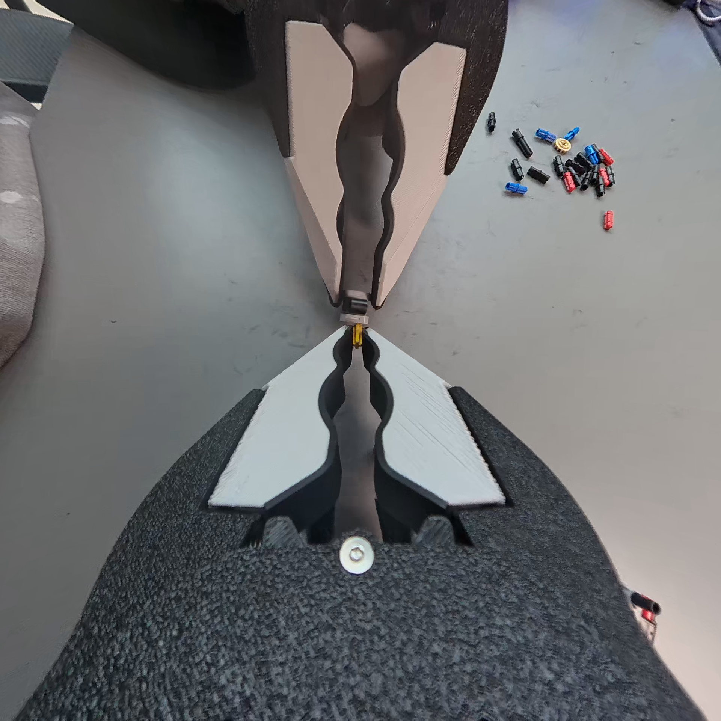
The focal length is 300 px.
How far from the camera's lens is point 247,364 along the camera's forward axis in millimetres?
155

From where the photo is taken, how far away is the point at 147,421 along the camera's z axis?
0.460 feet

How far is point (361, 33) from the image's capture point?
0.121 metres

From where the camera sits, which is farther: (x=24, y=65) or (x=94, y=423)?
(x=24, y=65)

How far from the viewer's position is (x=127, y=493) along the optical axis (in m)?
0.131

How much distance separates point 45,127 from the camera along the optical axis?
0.581 feet

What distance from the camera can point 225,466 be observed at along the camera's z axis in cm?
7.1

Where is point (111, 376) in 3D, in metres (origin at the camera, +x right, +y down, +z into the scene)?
(-0.118, 0.008, 0.144)

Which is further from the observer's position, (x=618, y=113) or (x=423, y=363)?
(x=618, y=113)

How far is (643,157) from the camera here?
0.827ft

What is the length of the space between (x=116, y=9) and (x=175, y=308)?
0.209m

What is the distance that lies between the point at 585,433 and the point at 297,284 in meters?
0.183

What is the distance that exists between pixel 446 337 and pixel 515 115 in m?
0.211

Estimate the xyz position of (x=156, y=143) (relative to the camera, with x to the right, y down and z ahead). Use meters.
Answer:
(-0.125, -0.133, 0.186)

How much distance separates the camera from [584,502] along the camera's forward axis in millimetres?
159

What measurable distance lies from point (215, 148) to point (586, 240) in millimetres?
258

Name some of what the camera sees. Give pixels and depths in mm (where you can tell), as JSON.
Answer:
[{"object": "short yellow axle", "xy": [356, 338]}, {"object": "tan gear", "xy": [561, 145], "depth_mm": 236}]
